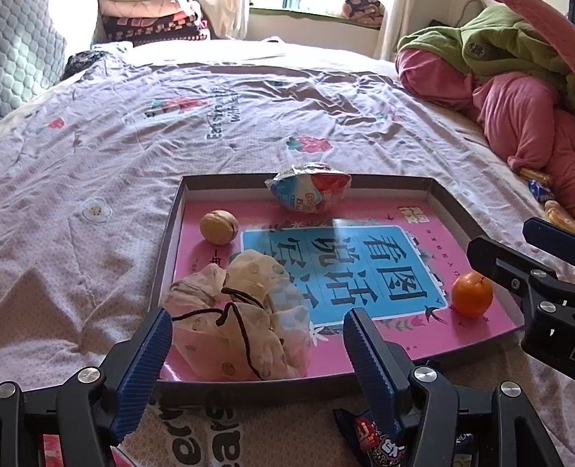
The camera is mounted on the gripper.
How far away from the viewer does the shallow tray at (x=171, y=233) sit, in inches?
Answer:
The shallow tray at (x=171, y=233) appears at a camera distance of 9.9 inches.
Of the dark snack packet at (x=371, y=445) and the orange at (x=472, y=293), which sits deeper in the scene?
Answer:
Of the two, the dark snack packet at (x=371, y=445) and the orange at (x=472, y=293), the farther is the orange.
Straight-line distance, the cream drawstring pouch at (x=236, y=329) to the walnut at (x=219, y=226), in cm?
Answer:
As the crow flies, the cream drawstring pouch at (x=236, y=329) to the walnut at (x=219, y=226) is 11.7 centimetres.
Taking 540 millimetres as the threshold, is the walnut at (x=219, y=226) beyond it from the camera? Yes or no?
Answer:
no
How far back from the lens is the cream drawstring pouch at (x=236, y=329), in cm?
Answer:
The cream drawstring pouch at (x=236, y=329) sits 16.1 centimetres from the camera.
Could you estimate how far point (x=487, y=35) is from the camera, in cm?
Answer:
The camera is separated from point (x=487, y=35) by 60.4 centimetres.
